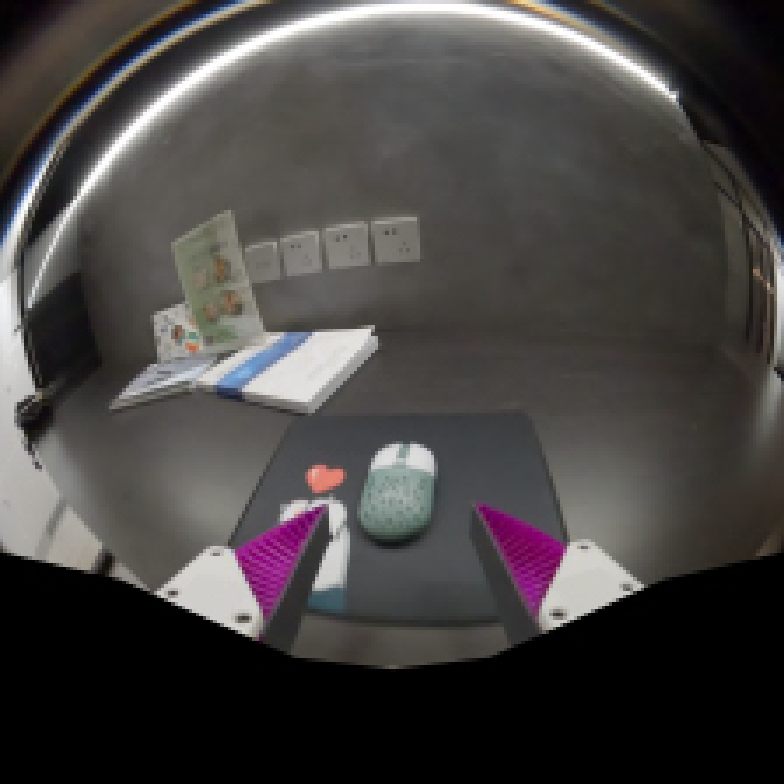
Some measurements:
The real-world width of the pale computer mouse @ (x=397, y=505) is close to 55 millimeters.
